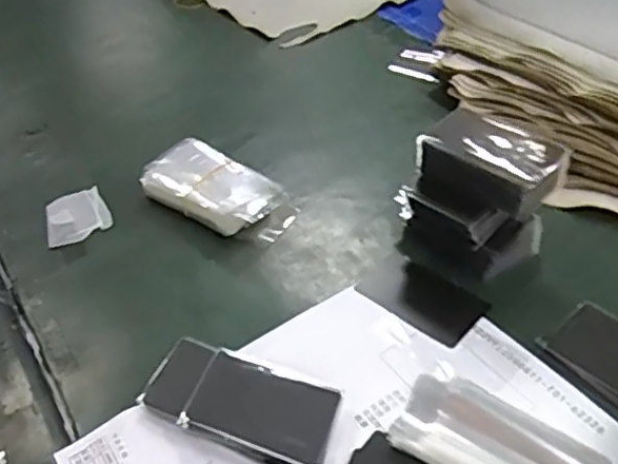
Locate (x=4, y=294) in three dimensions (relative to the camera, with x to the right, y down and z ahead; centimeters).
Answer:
(-24.3, 5.0, 52.7)

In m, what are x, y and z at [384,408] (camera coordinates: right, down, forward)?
(0.046, 0.111, 0.451)

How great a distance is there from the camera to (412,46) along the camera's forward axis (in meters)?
0.786

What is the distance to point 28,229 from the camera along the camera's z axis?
1.837 ft

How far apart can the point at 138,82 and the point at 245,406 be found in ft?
1.423

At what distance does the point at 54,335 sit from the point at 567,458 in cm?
34.8

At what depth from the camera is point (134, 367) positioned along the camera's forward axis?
0.466 metres

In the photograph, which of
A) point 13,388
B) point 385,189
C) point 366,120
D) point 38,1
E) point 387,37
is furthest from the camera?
point 38,1

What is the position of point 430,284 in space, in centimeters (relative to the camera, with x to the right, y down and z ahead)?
(9.0, 3.9, 53.7)

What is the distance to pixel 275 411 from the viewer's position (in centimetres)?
43.2

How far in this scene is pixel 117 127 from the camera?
0.673 meters

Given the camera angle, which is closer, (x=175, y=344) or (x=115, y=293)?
(x=175, y=344)

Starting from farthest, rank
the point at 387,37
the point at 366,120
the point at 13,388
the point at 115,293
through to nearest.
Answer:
the point at 387,37
the point at 366,120
the point at 115,293
the point at 13,388

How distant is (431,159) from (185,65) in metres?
0.346

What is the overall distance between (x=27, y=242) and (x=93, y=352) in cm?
13.2

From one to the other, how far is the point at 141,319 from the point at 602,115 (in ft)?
1.403

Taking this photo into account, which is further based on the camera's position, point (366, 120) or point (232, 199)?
point (366, 120)

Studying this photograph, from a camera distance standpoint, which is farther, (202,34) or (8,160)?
(202,34)

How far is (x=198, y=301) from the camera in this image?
1.693 feet

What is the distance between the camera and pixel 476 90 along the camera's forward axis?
68.0cm

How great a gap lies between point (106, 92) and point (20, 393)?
0.369 m

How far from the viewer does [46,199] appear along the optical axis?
595 millimetres

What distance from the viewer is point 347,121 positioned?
0.700m
